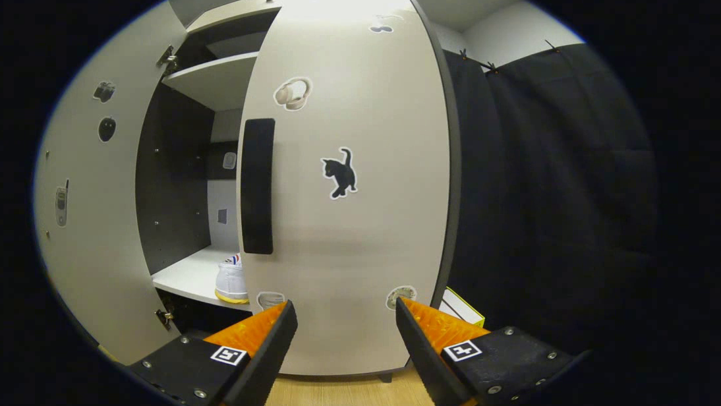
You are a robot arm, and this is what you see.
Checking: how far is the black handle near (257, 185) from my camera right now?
I'd say 6.3in.
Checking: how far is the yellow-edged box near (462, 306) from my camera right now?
I'd say 14.2in.
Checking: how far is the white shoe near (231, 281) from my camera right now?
I'd say 9.8in.
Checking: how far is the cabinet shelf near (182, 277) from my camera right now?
I'd say 11.2in.
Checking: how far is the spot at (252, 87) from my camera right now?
I'd say 7.2in.
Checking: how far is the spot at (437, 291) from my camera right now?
I'd say 10.0in.
